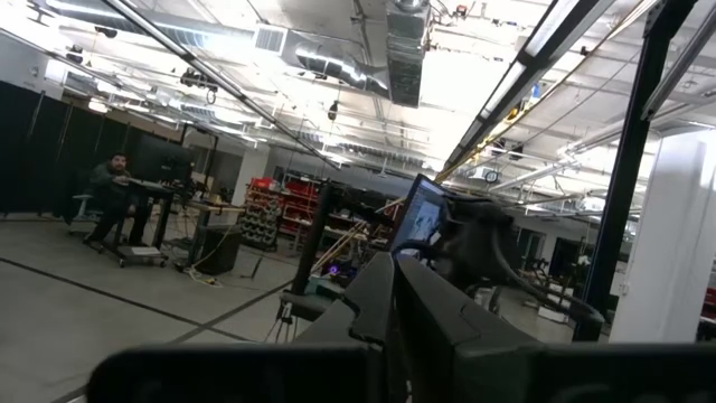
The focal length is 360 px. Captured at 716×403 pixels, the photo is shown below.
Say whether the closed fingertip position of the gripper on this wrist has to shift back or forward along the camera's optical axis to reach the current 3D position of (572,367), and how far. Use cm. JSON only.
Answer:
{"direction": "back", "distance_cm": 7.4}

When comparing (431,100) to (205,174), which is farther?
(205,174)

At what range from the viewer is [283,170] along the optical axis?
5384 millimetres

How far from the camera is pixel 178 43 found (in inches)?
158.81

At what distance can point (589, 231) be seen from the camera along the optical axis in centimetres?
474.2

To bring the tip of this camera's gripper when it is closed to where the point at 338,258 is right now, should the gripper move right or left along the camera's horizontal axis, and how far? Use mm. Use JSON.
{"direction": "left", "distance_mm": 103}

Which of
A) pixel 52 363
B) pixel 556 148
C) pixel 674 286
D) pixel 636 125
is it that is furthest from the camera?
pixel 556 148

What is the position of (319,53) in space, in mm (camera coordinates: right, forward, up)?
(-433, 3721, 1562)

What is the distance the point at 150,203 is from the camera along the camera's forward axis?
4123mm

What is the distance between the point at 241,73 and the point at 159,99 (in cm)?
129.0

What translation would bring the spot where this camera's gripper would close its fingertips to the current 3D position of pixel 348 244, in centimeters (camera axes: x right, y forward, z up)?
(-6.3, 136.8, -14.3)

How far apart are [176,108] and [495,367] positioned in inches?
233.09

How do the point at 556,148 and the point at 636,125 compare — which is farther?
the point at 556,148

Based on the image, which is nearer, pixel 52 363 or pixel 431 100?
pixel 52 363

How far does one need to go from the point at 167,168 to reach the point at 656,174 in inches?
200.03

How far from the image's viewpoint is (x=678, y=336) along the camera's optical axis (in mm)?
3133

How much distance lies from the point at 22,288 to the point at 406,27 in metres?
3.56

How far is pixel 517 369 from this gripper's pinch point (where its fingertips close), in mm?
71

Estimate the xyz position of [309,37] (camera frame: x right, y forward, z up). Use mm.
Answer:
(-536, 3711, 1721)

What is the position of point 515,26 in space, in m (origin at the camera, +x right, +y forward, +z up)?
(1.201, 2.803, 1.393)

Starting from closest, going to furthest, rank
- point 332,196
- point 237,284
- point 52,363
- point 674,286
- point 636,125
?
point 636,125 < point 332,196 < point 52,363 < point 674,286 < point 237,284

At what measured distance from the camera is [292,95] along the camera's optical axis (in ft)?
16.69

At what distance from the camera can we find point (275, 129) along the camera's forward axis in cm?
528.4

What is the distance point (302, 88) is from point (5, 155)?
3388 millimetres

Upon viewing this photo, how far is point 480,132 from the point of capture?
3552 millimetres

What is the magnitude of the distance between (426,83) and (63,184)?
444.5 centimetres

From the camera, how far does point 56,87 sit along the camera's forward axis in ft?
15.51
